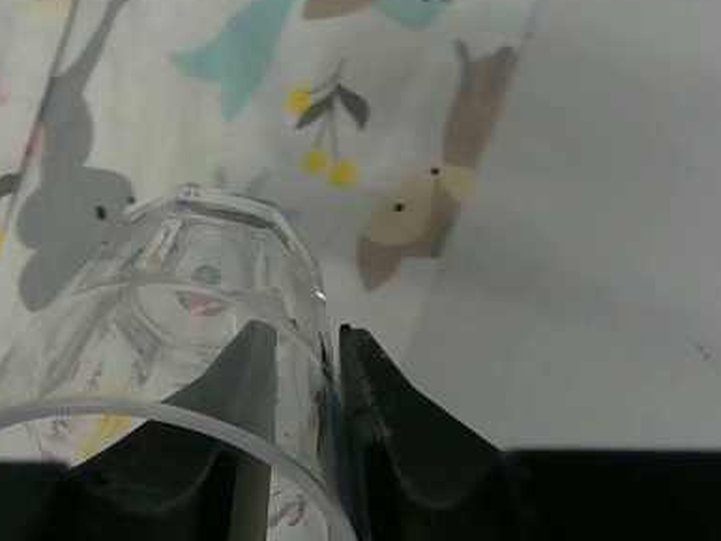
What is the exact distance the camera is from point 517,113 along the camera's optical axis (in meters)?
0.22

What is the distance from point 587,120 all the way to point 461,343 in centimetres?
7.8

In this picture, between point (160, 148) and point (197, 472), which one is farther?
point (160, 148)

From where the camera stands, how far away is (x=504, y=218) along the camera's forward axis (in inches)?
8.95

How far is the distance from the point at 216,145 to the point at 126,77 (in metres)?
0.03

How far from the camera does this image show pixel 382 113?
21.3 cm

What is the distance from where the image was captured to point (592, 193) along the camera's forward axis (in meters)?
0.23

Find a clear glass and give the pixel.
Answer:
(152,326)

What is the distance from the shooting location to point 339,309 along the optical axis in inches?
8.98

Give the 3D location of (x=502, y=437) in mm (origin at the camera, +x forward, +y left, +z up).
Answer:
(248, -46, -54)

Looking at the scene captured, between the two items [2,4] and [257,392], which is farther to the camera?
[2,4]

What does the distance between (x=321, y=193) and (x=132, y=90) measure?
6.1 centimetres

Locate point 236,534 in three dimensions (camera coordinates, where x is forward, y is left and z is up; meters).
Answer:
(0.082, 0.014, -0.029)

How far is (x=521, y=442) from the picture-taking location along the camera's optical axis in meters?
0.25

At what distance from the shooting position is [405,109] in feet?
0.70

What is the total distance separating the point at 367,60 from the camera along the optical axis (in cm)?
20.8

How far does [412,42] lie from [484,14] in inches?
0.85

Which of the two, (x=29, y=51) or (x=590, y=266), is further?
(x=590, y=266)
